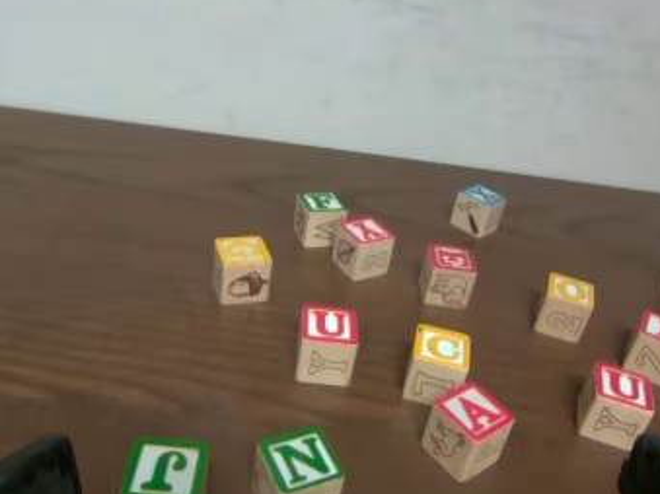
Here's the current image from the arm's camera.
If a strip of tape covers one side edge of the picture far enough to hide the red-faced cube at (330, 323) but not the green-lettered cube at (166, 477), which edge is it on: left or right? right
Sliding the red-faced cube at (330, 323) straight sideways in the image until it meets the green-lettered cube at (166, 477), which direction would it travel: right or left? left
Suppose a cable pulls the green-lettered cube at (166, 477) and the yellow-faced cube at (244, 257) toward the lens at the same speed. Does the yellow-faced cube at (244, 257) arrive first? no
